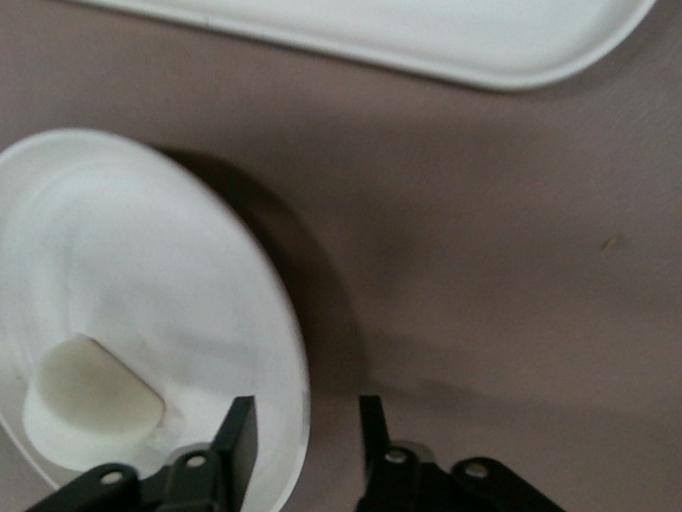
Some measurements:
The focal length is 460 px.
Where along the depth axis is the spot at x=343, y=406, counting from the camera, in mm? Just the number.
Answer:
195
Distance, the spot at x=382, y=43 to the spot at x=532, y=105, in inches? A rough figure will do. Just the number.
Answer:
2
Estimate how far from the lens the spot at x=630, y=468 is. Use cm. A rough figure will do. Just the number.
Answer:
16
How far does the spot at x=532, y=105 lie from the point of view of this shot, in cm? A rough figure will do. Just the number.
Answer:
14
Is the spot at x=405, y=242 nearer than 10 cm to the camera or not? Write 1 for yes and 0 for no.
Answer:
0
